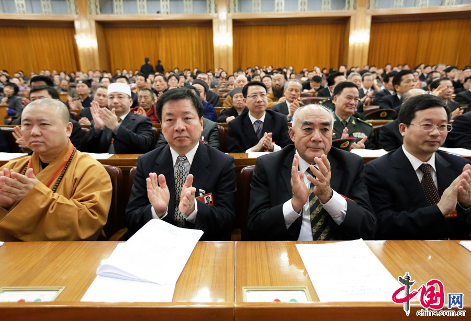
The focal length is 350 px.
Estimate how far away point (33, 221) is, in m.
1.130
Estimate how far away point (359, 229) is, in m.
1.139
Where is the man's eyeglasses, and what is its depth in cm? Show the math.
Location: (433, 126)
Edges: (410, 124), (452, 128)
Size in pixels = √((452 − 410)² + (128 − 124)²) = 42 px
Real size ≈ 16.0 cm
Distance = focal length × real size / size in pixels = 350 × 16.0 / 42 = 133.3 cm
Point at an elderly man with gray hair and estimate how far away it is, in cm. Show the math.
Location: (310, 187)
Edges: (306, 239), (316, 104)
Size in pixels = √((316 − 306)² + (239 − 104)²) = 135 px
Real size ≈ 48.7 cm
Distance = focal length × real size / size in pixels = 350 × 48.7 / 135 = 126.3 cm
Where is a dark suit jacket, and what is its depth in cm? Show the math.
Location: (281, 192)
Edges: (250, 197), (367, 196)
Size in pixels = √((367 − 250)² + (197 − 196)²) = 117 px
Real size ≈ 43.1 cm
Distance = focal length × real size / size in pixels = 350 × 43.1 / 117 = 128.9 cm
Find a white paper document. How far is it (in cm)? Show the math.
Location: (144, 265)
Edges: (86, 301), (199, 230)
Size in pixels = √((199 − 86)² + (301 − 230)²) = 133 px
Real size ≈ 33.9 cm
Distance = focal length × real size / size in pixels = 350 × 33.9 / 133 = 89.2 cm
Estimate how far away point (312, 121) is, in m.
1.262
